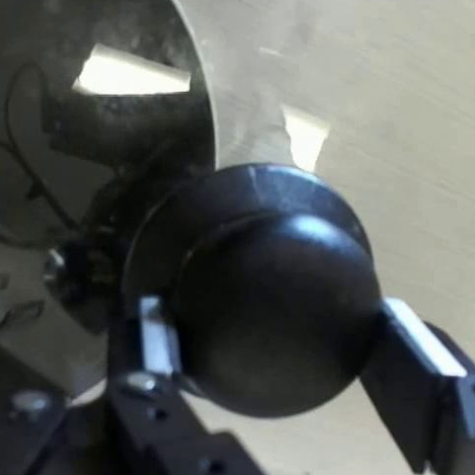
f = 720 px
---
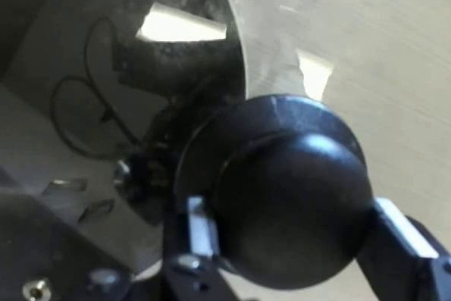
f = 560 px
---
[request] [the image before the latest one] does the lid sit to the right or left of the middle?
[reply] left
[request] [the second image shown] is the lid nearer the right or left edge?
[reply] left
